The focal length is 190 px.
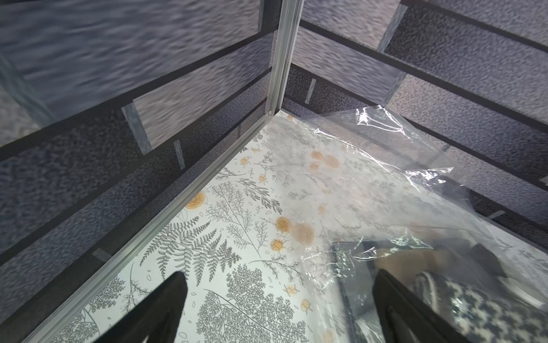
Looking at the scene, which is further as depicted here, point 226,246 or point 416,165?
point 416,165

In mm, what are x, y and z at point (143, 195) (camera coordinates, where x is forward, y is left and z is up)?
(319, 219, -40)

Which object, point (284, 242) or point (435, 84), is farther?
point (435, 84)

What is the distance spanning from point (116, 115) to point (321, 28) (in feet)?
1.42

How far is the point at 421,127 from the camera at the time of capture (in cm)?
46.6

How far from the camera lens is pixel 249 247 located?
336mm

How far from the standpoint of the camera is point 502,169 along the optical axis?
1.435 feet

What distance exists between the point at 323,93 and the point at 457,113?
11.75 inches

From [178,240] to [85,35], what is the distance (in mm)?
269

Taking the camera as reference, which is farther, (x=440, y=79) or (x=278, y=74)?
(x=278, y=74)

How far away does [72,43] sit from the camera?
0.545 ft

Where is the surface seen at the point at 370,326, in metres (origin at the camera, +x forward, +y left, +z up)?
(0.287, -0.141, -0.219)

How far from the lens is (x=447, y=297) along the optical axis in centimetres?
24.7

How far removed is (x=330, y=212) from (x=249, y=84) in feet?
1.09

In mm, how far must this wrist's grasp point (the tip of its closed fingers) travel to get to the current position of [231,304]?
241

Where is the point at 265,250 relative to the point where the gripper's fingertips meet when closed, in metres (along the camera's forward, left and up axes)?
(0.243, 0.018, -0.082)

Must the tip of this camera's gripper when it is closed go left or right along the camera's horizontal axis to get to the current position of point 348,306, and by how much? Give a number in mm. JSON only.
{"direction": "right", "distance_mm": 114}

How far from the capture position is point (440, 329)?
0.06 meters

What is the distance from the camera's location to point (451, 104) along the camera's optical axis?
413 millimetres

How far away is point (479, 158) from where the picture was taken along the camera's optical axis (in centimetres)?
44.6

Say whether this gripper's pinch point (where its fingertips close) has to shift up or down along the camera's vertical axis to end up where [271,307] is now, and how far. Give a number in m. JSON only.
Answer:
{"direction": "down", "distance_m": 0.144}

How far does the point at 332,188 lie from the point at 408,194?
19.9 cm

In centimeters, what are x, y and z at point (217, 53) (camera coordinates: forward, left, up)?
(32.5, 9.9, 18.5)

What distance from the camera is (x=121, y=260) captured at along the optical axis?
11.58 inches

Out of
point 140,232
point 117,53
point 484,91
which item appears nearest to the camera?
point 117,53

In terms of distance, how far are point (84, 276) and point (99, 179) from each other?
0.15 m

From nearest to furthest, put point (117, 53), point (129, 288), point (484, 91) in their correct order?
point (117, 53) < point (129, 288) < point (484, 91)
